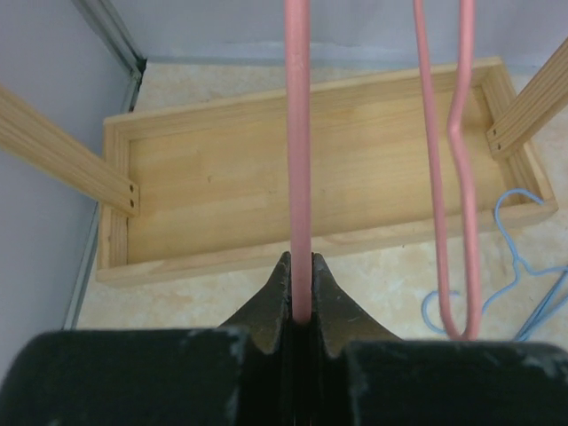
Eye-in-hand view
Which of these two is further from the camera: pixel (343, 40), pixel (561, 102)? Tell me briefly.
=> Of pixel (343, 40) and pixel (561, 102), the one farther from the camera is pixel (343, 40).
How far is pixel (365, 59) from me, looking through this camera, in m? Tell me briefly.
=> Measured from the camera, pixel (365, 59) is 0.612 metres away.
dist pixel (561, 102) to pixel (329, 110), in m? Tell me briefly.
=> Pixel (561, 102) and pixel (329, 110) sit about 0.294 metres from each other.
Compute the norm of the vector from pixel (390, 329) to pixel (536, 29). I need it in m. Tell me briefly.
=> The distance of pixel (390, 329) from pixel (536, 29) is about 0.479 metres.
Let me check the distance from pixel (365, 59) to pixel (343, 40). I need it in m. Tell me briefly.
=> The real-world distance between pixel (365, 59) and pixel (343, 40) is approximately 0.045 metres.
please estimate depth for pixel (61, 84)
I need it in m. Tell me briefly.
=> Measured from the camera, pixel (61, 84) is 0.531 metres away.
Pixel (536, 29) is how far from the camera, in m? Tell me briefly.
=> The z-distance from the camera to pixel (536, 29) is 0.534 metres.
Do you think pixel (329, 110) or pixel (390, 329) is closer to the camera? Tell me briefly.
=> Looking at pixel (329, 110) and pixel (390, 329), what sits nearer the lens is pixel (390, 329).
